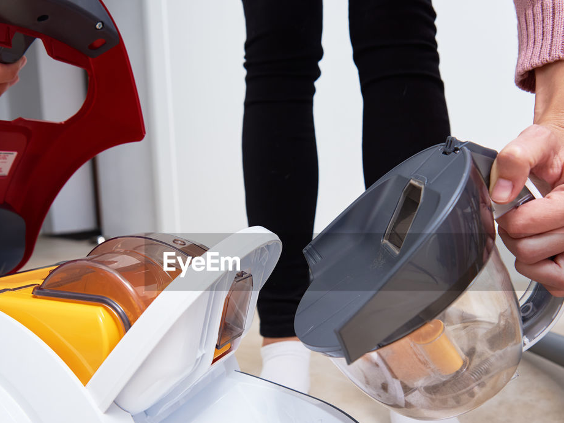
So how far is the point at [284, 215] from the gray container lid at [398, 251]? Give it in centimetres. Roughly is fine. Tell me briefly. approx 40cm
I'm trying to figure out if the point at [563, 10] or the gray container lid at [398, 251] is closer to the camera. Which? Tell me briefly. The gray container lid at [398, 251] is nearer the lens.
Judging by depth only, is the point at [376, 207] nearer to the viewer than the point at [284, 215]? Yes.
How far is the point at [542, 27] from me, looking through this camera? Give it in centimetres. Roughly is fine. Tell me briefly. About 60cm from the camera.
